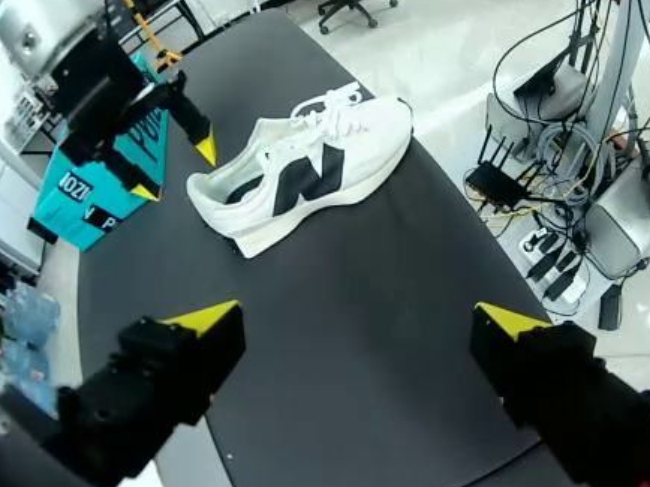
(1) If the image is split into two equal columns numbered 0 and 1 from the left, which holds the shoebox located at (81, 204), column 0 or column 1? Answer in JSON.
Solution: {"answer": "column 0"}
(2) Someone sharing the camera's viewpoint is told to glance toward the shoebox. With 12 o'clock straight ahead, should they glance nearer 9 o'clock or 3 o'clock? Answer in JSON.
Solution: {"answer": "9 o'clock"}
